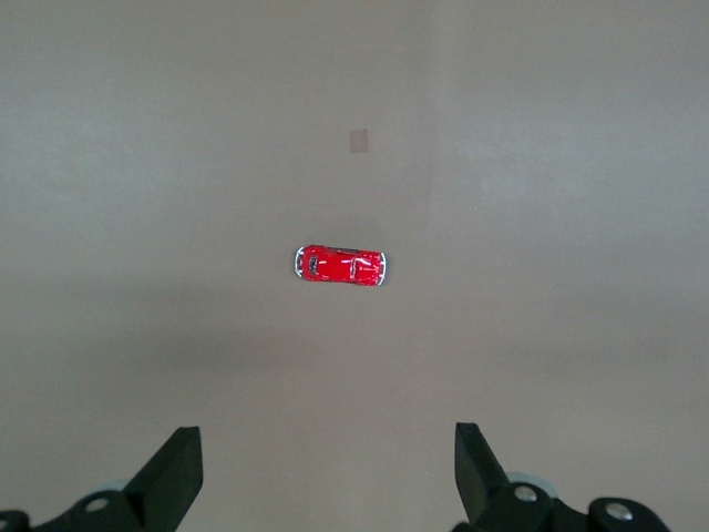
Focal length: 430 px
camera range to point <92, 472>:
60.1 cm
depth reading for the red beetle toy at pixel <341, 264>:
54.2 cm
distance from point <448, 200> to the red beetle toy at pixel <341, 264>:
16.3 cm
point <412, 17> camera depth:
52.9 cm
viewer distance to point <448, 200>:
56.2 cm
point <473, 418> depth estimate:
60.4 cm
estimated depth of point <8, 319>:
56.8 cm
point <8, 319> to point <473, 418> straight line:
64.6 cm
